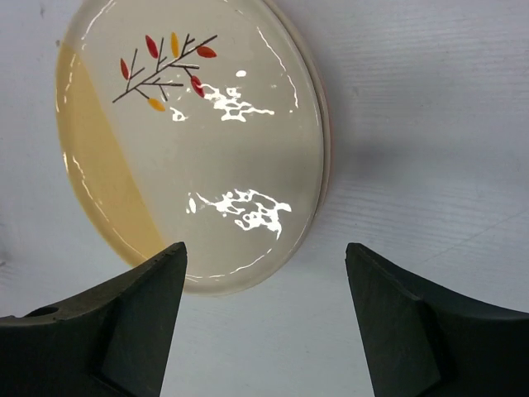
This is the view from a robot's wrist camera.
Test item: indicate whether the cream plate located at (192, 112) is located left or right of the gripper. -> Left.
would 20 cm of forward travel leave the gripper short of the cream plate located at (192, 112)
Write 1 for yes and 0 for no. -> 0
